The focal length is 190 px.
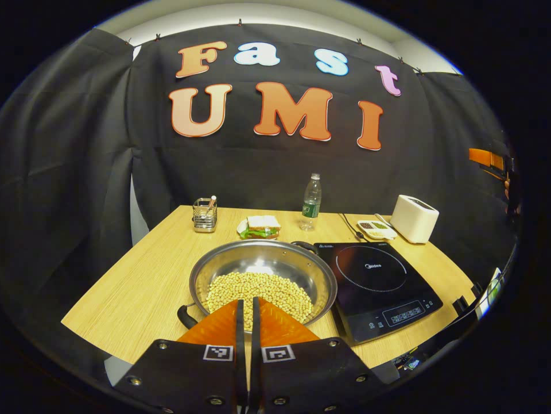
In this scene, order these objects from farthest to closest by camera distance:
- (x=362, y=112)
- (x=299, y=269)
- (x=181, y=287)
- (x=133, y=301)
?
(x=362, y=112) > (x=299, y=269) > (x=181, y=287) > (x=133, y=301)

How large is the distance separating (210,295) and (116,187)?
0.724 meters

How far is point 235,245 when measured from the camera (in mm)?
394

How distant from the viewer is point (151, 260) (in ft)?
1.228

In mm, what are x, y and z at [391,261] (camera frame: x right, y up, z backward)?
(338, -170, -426)

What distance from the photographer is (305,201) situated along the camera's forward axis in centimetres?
62.8

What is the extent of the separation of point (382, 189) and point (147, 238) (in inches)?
42.43

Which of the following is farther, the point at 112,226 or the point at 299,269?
the point at 112,226

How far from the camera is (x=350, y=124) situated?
75.0cm

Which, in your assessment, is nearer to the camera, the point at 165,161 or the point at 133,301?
the point at 133,301

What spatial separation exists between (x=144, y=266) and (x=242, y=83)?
86.8 cm

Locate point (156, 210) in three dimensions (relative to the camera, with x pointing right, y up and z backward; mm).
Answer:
(-615, -21, -813)

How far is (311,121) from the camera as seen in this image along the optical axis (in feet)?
2.426

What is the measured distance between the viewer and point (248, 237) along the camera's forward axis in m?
0.556

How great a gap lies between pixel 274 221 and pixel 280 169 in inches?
13.10

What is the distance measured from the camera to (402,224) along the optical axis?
0.677 meters

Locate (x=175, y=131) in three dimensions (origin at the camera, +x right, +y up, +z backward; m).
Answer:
(-0.450, 0.407, -0.700)

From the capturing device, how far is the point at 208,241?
526mm

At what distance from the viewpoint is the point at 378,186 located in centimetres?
85.6

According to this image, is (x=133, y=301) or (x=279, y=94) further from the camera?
(x=279, y=94)

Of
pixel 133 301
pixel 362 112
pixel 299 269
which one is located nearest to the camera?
pixel 133 301

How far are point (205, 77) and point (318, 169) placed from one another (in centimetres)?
73.1

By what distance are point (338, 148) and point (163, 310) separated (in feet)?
3.023
